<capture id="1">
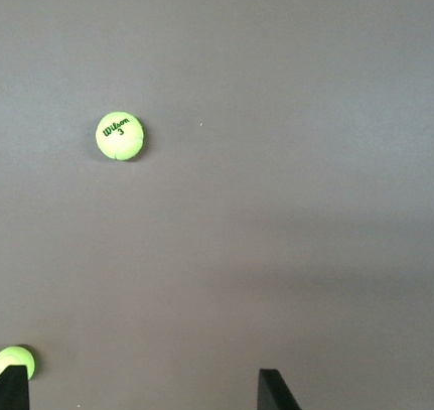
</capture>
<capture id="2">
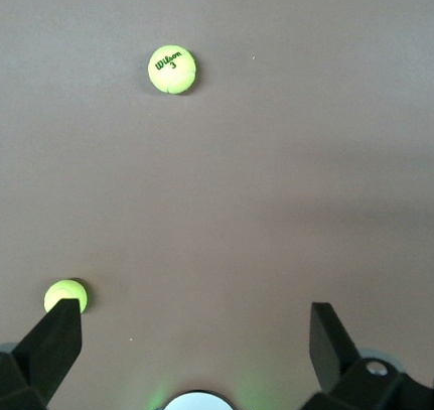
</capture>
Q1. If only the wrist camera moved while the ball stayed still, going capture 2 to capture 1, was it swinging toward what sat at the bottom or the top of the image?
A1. The top.

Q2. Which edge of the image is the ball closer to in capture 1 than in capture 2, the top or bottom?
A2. Bottom.

